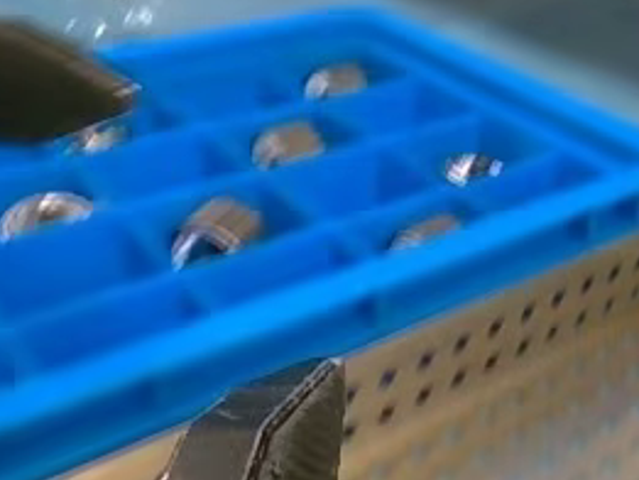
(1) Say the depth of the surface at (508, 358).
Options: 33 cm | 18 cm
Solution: 33 cm
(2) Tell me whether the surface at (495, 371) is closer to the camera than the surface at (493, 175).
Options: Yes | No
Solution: Yes
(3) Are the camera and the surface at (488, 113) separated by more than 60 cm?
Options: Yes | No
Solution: No
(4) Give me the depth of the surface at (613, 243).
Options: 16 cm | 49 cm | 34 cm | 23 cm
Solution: 34 cm
